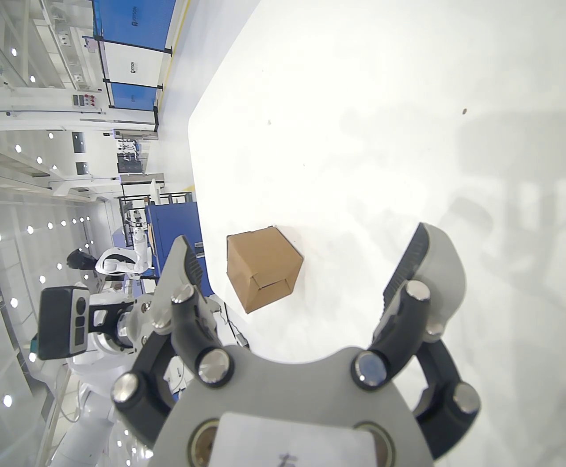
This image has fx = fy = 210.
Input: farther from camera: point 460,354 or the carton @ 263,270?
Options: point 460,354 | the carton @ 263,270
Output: the carton @ 263,270
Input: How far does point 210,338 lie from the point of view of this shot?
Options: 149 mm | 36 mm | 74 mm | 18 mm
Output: 74 mm
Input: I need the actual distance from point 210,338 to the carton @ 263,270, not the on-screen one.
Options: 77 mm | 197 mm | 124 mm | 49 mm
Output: 197 mm
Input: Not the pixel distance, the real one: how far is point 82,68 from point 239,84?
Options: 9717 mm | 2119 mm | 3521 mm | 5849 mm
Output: 5849 mm
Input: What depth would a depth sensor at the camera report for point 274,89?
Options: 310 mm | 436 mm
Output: 310 mm
